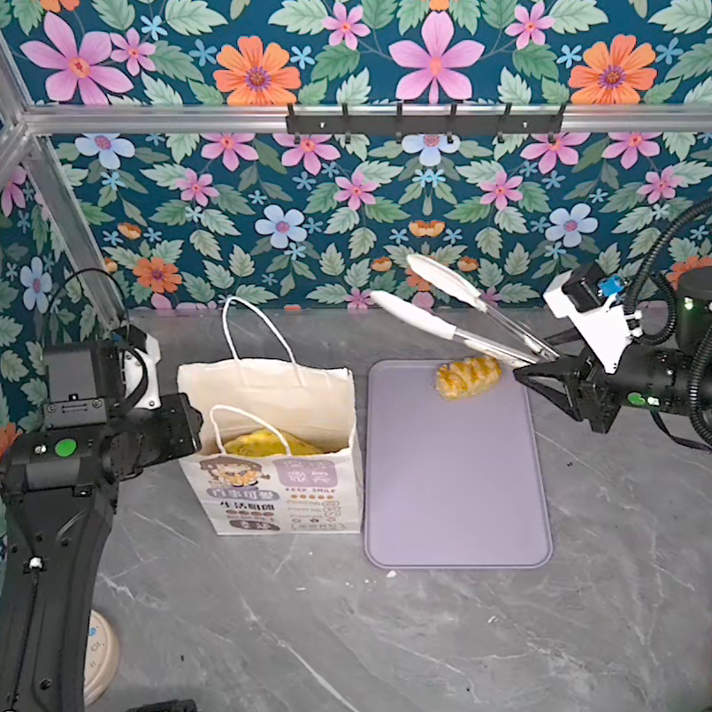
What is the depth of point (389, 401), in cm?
109.9
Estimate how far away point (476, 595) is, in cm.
89.6
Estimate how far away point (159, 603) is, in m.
0.894
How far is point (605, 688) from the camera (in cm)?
82.2
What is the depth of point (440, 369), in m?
1.098
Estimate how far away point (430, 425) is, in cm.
106.4
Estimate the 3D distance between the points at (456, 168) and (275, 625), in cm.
73.9
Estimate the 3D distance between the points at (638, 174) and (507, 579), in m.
0.666
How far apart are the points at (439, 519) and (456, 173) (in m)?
0.547
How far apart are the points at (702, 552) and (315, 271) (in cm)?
78.8
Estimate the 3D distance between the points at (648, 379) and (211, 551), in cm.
66.6
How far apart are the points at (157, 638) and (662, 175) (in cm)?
102.5
